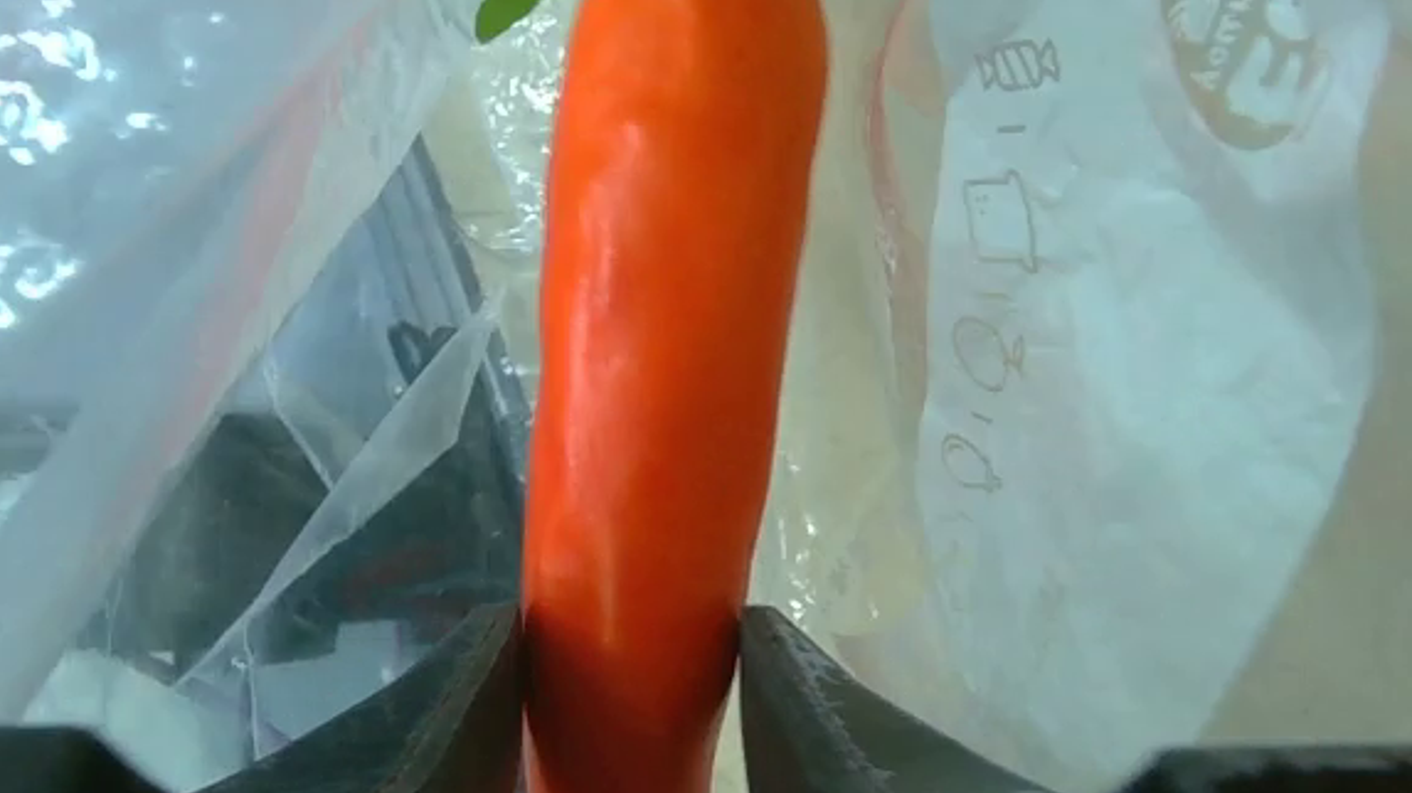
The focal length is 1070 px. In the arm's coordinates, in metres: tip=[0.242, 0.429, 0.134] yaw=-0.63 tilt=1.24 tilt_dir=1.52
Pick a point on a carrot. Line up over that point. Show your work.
Carrot: at (669, 294)
Where the gripper would land: (1153, 592)
Error right in the picture ~ 0.037 m, ignoring height (the point only appears left of the landing spot because of the viewpoint)
Error up in the picture ~ 0.036 m
Picture right, in the arm's axes = (cos(yaw), sin(yaw)) = (cos(-0.63), sin(-0.63)) = (0.808, -0.589)
Picture up, in the arm's axes = (-sin(yaw), cos(yaw)) = (0.589, 0.808)
Move = error right * picture right + error up * picture up = 0.037 * (0.808, -0.589) + 0.036 * (0.589, 0.808) = (0.051, 0.007) m
Target = tip + move = (0.242, 0.429) + (0.051, 0.007) = (0.293, 0.436) m
Distance to move = sqrt(0.051**2 + 0.007**2) = 0.051 m
Lined up before moving (within 0.02 m)? 0.051 >= 0.02, so no
